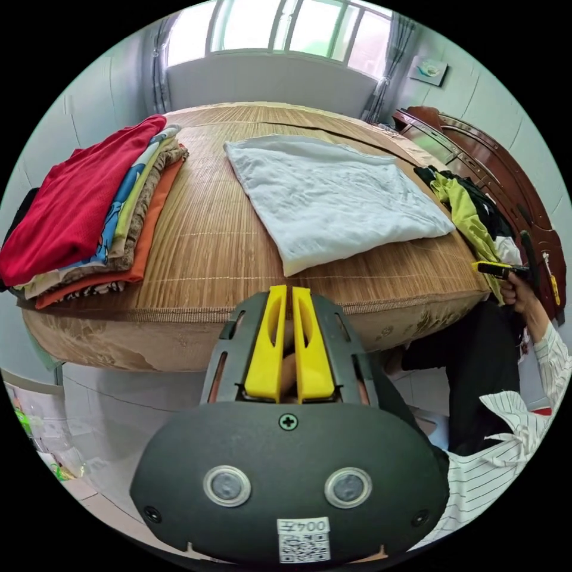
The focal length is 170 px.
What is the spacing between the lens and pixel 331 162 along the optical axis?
41.9cm

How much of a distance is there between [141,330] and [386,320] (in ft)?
1.23

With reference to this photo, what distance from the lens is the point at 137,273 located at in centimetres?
18.0

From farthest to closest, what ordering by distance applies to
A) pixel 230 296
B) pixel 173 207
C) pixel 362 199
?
pixel 362 199 > pixel 173 207 > pixel 230 296

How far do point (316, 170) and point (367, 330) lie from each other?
40.7 centimetres

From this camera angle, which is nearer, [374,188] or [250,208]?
[250,208]

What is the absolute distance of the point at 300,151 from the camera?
0.39 metres

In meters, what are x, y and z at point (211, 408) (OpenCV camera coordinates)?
(-0.027, 0.042, 0.048)

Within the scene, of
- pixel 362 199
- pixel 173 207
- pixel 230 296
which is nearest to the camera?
pixel 230 296

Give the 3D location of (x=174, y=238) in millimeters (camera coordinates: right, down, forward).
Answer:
(-181, -84, 227)

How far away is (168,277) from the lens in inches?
7.82

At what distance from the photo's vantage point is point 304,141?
384 millimetres

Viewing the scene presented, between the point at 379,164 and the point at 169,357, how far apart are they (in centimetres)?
87.9

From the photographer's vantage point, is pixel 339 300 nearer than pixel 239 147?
Yes

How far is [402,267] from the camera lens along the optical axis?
27.3 centimetres

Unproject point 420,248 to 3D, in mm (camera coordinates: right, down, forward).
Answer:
(311, -100, 313)

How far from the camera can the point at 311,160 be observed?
40.4cm

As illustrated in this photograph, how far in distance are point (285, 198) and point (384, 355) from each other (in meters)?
0.96

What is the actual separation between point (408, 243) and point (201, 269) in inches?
16.09

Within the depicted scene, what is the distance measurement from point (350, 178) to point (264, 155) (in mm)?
241

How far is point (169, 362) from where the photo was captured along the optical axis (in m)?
0.23

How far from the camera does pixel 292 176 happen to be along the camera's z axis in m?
0.33

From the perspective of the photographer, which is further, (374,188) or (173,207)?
(374,188)
